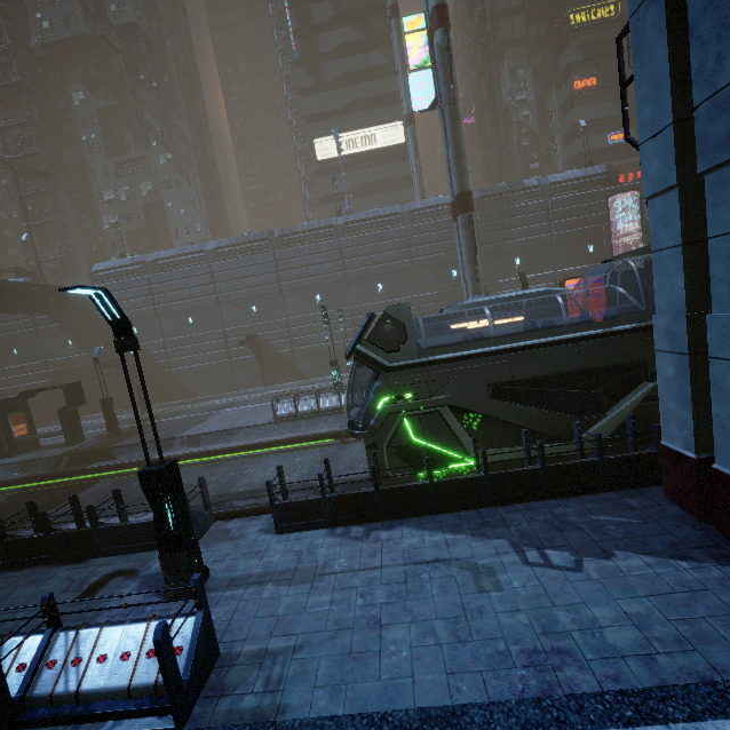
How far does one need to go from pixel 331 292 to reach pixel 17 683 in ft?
99.1

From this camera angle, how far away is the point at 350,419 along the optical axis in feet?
35.6

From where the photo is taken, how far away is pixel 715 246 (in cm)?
527

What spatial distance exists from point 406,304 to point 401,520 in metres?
5.11

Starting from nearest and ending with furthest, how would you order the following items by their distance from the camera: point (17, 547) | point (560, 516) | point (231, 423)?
point (560, 516), point (17, 547), point (231, 423)

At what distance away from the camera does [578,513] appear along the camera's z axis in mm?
7243

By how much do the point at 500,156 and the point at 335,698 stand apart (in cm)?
4985

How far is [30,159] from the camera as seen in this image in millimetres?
45457

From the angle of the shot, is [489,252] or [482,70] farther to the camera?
[482,70]

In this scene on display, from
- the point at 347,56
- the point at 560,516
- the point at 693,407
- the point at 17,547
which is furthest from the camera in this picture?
the point at 347,56

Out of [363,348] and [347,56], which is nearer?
[363,348]

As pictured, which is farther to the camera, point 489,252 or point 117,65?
point 117,65

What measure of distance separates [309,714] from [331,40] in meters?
54.5

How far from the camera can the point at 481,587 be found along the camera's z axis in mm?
5781

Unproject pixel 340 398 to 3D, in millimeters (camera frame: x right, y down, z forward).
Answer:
(-1297, 1773, 19155)

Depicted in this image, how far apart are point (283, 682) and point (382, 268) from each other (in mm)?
30494

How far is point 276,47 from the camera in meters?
45.0

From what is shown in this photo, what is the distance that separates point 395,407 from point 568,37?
49780 mm

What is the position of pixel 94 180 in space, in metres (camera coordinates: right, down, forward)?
(-34.65, -23.62, 46.83)

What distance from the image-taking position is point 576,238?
3126cm

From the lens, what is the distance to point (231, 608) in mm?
6271

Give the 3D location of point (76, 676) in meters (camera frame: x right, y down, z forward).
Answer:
(-3.87, 4.18, 4.90)

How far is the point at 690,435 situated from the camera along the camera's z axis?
6241mm
